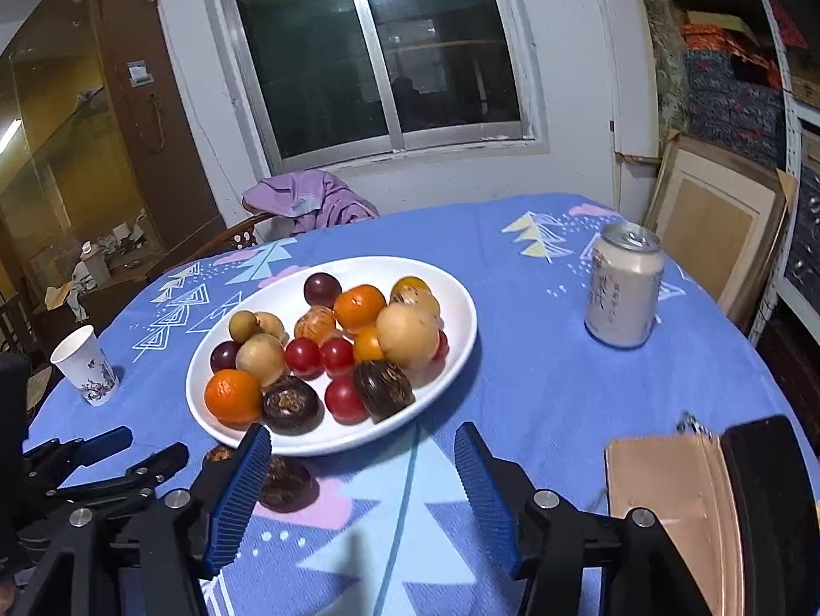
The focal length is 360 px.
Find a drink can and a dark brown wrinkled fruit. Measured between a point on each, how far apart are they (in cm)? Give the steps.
Drink can: at (627, 257), depth ≈ 20.2 cm
Dark brown wrinkled fruit: at (386, 391), depth ≈ 21.9 cm
Difference in the image plane ≈ 19.9 cm
Depth difference = 21.9 - 20.2 = 1.7 cm
Distance = √(difference in the image plane² + depth difference²) = √(19.9² + 1.7²) = 20.0 cm
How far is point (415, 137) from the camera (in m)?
1.244
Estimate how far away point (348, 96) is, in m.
1.199
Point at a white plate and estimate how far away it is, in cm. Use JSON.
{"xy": [283, 297], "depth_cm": 39.3}
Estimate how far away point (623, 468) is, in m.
0.161
